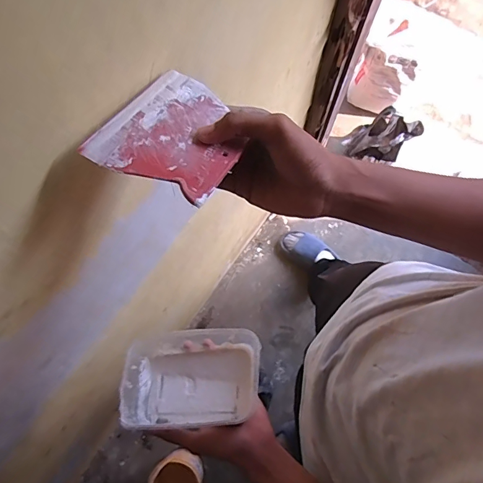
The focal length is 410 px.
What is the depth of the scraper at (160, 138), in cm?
32.4
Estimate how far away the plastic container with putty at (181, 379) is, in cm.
52.0
